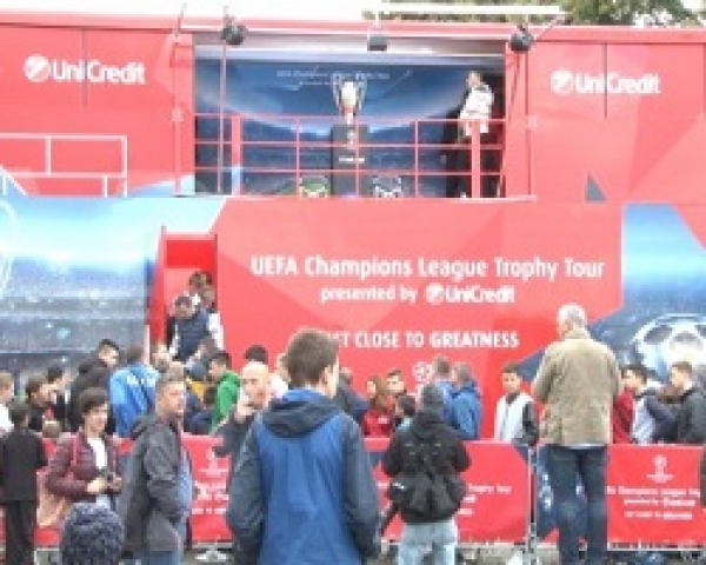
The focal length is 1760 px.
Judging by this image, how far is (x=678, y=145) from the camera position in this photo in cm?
2038

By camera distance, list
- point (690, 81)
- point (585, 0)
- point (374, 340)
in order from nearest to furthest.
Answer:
point (374, 340) → point (690, 81) → point (585, 0)

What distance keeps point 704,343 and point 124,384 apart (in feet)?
20.9

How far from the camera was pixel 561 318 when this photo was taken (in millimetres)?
12898

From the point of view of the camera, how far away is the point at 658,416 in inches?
582

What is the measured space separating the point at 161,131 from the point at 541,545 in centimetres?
772

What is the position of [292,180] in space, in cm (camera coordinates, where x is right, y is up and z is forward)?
(-70, 118, 2044)

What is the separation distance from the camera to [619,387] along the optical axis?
12922mm

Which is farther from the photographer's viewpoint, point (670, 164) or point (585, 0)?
point (585, 0)

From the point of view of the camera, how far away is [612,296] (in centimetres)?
1780

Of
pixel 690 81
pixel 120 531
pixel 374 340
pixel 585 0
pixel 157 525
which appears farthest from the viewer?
pixel 585 0

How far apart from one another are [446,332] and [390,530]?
368cm

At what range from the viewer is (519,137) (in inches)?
798

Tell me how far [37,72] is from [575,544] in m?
9.52

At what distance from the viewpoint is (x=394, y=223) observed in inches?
699

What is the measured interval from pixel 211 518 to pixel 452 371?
10.1 ft

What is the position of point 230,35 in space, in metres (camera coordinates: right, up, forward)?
(-1.31, 2.62, 18.73)

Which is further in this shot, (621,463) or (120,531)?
(621,463)

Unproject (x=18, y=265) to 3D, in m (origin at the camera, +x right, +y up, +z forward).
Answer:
(-3.28, 0.17, 17.28)

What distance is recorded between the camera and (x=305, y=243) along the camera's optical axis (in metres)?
17.6

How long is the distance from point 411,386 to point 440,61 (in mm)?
4969

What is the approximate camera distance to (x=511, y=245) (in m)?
17.8
